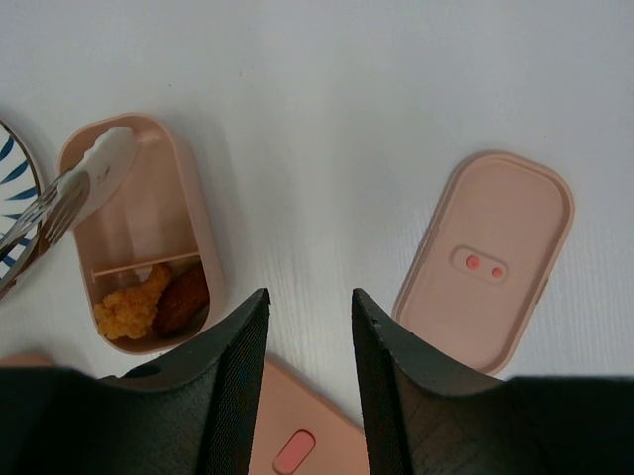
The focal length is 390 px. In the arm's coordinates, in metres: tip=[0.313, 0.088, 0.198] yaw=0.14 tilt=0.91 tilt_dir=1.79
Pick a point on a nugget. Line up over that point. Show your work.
Nugget: pixel (183, 299)
Spot straight below the gripper: (331, 271)
Gap right in the picture ≈ -0.121 m
Gap up in the picture ≈ -0.023 m
Picture right, in the arm's axes = (cos(yaw), sin(yaw)) = (cos(0.14), sin(0.14)) = (0.990, 0.140)
Picture up, in the arm's axes = (-sin(yaw), cos(yaw)) = (-0.140, 0.990)
Move = gap right * picture right + gap up * picture up = -0.121 * (0.990, 0.140) + (-0.023) * (-0.140, 0.990) = (-0.117, -0.040) m
New position = tip + move = (0.313, 0.088) + (-0.117, -0.040) = (0.196, 0.048) m
Length of the move = sqrt((-0.117)^2 + (-0.040)^2) = 0.124 m
Lined up already (within 0.02 m)? 0.124 >= 0.02, so no
